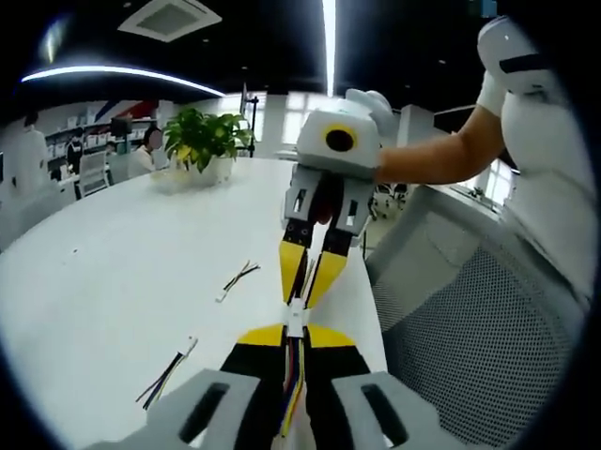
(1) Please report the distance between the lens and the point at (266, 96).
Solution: 182.6 inches
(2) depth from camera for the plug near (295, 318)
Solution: 5.0 inches
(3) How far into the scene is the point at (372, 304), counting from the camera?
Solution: 9.9 inches
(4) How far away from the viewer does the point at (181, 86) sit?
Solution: 147.3 inches
